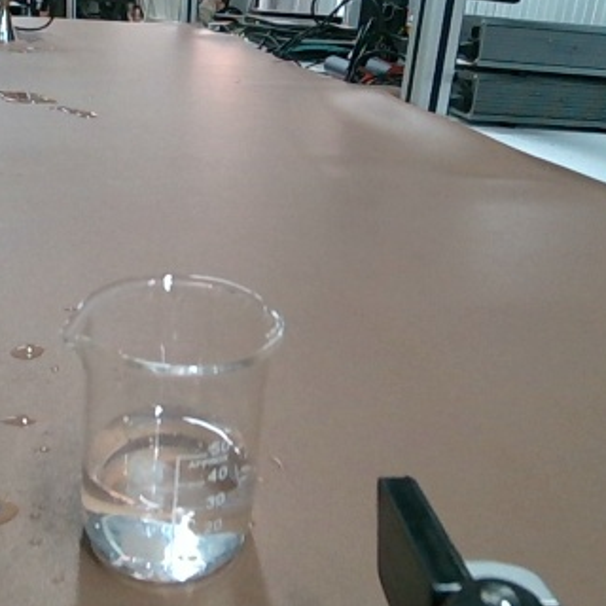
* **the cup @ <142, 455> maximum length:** 8.0 cm
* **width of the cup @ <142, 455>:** 4.4 cm
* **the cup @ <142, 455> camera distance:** 17.1 cm
